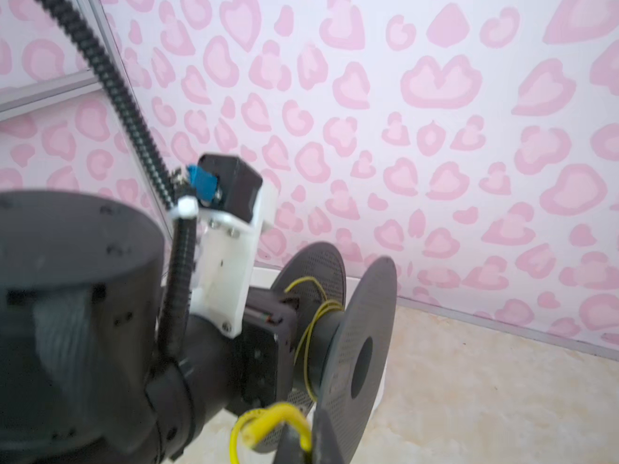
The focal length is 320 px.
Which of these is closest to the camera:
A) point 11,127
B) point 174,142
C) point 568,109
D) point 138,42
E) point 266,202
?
point 266,202

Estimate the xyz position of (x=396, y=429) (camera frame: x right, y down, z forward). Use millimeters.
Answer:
(125, 267, 441)

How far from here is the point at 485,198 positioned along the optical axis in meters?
0.494

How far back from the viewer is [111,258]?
3.51 inches

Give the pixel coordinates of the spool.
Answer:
[362, 352]

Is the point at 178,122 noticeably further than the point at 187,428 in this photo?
Yes

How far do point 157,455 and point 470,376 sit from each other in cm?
50.2

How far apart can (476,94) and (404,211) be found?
7.70 inches

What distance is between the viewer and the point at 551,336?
55.0cm

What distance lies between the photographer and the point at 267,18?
492 millimetres

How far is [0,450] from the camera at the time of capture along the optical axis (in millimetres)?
85

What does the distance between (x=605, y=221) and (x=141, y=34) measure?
797mm

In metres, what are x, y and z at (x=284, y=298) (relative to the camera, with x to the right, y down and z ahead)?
(-0.019, 0.049, 0.240)

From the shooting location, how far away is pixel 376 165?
540 millimetres

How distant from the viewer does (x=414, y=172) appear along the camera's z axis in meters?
0.518

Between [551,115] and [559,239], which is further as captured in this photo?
[559,239]

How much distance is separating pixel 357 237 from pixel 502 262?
0.250m

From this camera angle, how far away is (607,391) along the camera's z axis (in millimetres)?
462
